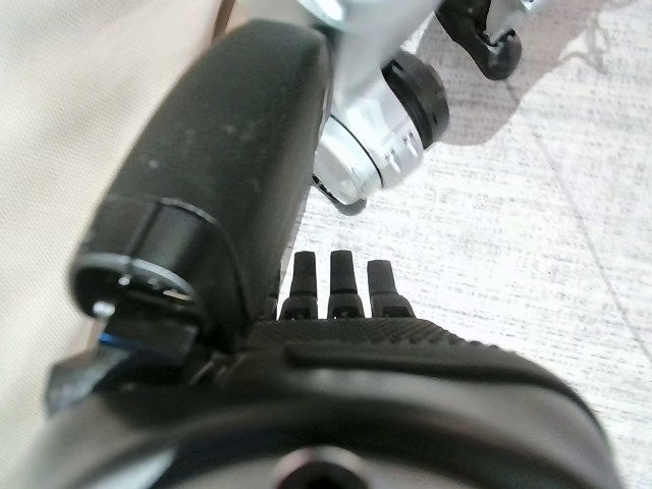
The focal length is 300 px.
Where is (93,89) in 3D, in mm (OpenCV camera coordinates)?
(-200, -148, 295)

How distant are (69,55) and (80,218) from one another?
151 millimetres

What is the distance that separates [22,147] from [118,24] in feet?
0.481

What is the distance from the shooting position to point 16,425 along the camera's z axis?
315mm

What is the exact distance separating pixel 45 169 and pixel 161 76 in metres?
0.150

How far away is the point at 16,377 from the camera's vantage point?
0.999ft

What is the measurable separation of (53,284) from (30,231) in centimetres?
5.8

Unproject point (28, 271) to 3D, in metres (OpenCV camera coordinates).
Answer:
(-0.261, 0.027, 0.292)

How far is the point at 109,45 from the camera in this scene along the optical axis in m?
0.295

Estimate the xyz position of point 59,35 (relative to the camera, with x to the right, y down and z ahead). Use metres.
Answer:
(-0.216, -0.186, 0.271)

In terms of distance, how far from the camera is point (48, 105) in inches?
10.88

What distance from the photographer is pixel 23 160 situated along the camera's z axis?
0.274m

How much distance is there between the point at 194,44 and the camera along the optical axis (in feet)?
1.164

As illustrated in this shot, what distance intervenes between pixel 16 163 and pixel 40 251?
82 mm

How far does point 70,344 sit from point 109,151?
214 millimetres

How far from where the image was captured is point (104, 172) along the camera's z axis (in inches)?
12.57

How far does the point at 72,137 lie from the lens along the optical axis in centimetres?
29.3

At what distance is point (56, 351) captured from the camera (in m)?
0.328
